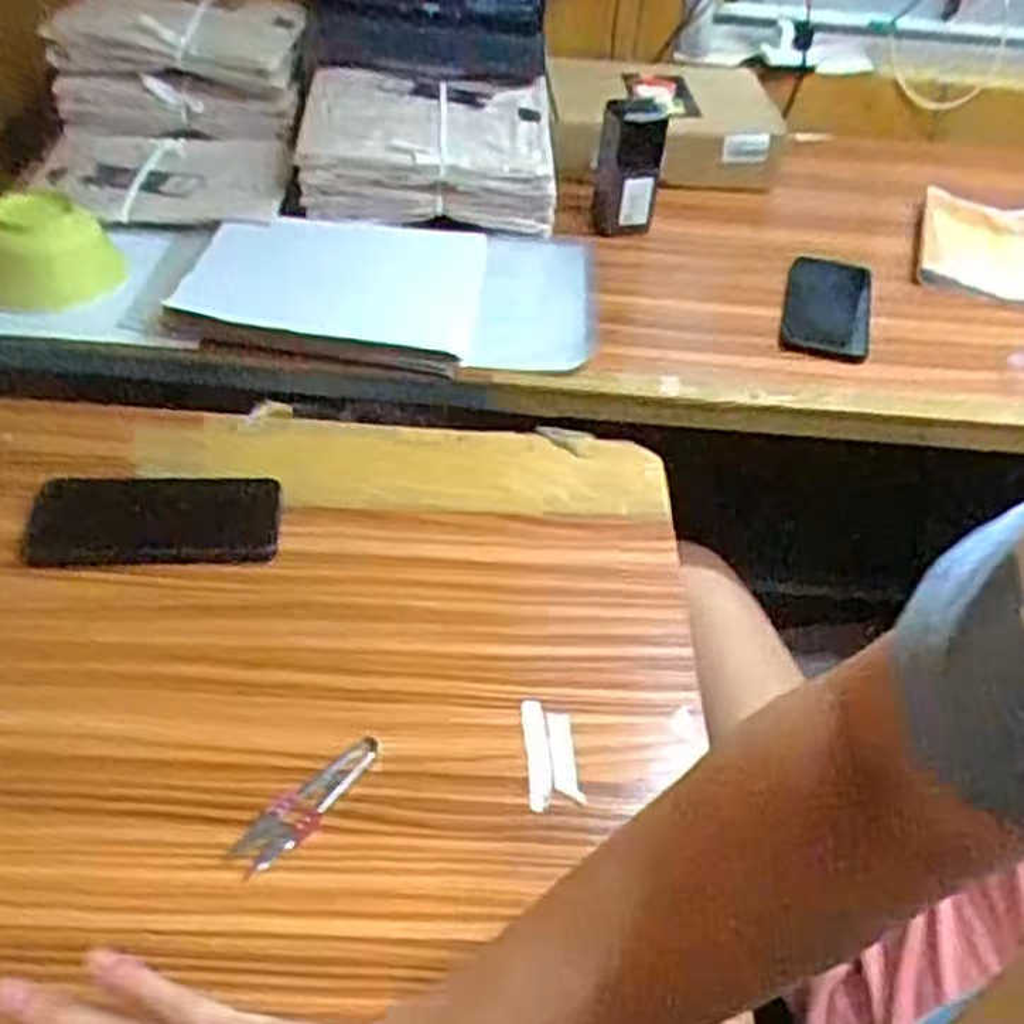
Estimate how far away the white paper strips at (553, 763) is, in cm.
62.2
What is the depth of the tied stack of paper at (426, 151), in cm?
108.6
